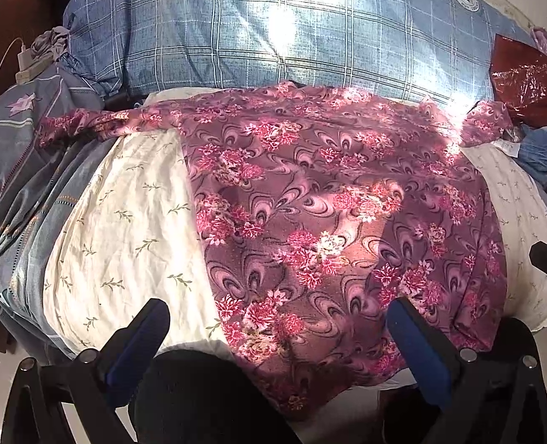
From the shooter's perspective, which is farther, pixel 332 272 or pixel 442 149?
pixel 442 149

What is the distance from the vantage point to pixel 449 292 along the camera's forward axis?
20.8 centimetres

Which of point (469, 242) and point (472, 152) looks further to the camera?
point (472, 152)

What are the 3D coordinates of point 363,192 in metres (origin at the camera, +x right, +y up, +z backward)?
(0.097, 0.033, -0.267)

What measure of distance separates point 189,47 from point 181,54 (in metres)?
0.025

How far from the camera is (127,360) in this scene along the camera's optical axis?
2.59 inches

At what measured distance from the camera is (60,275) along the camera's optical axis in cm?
21.0

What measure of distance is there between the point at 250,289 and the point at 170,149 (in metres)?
0.219

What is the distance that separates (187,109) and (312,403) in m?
0.424

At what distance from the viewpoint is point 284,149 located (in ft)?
1.037

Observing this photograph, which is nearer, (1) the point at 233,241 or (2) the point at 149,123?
(1) the point at 233,241

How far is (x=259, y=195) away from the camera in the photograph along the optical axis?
273 mm

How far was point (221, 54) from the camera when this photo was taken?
468mm

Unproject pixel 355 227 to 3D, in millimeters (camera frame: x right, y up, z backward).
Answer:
(80, -5, -247)

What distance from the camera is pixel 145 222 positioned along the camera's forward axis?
0.248 metres

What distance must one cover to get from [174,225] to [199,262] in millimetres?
50

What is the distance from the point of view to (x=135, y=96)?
52.1cm

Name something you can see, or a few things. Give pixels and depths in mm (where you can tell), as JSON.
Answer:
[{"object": "purple floral shirt", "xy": [332, 211], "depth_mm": 257}, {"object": "blue plaid pillow", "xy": [291, 27], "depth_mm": 435}, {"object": "red plastic bag", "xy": [530, 81]}, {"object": "cream sheet", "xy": [122, 235], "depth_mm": 240}, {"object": "grey star quilt", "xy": [6, 185]}]
